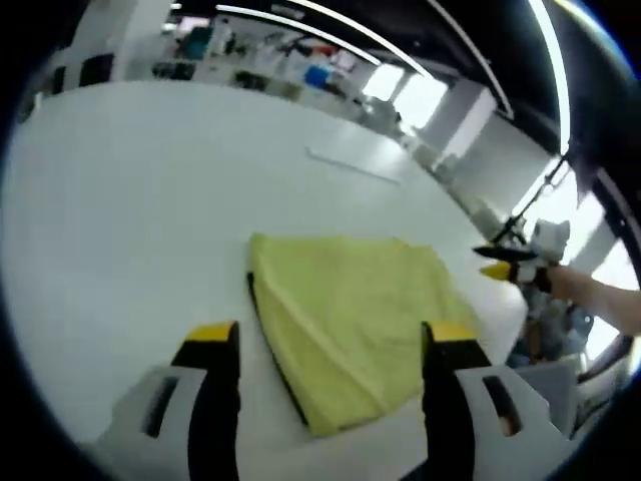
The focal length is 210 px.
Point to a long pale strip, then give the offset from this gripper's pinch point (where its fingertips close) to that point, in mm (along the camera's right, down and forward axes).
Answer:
(350, 165), offset (58, -233, 415)

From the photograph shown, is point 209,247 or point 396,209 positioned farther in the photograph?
point 396,209

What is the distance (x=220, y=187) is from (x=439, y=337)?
0.303 metres

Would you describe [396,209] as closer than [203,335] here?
No

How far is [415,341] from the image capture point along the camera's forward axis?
0.226 meters

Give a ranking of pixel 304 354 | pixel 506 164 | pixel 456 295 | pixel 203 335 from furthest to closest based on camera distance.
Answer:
pixel 506 164 > pixel 456 295 > pixel 304 354 > pixel 203 335

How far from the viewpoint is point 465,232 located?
63.1cm

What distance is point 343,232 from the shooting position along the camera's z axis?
1.062 ft

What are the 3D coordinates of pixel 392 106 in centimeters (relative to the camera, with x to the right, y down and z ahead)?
(72.9, -148.6, 206.5)

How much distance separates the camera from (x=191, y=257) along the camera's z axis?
18.6 centimetres

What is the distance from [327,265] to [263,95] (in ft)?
2.854

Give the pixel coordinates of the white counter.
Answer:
(120, 210)

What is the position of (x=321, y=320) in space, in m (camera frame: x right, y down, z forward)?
(-0.008, 0.083, 0.197)

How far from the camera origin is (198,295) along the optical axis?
16.4 cm

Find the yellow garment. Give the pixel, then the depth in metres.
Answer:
(350, 310), 0.221 metres

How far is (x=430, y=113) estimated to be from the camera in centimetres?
396.3

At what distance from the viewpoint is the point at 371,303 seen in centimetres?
24.2

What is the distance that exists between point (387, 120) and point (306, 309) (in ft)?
8.014

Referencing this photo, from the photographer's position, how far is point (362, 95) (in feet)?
7.595

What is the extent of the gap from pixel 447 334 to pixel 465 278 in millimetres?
424
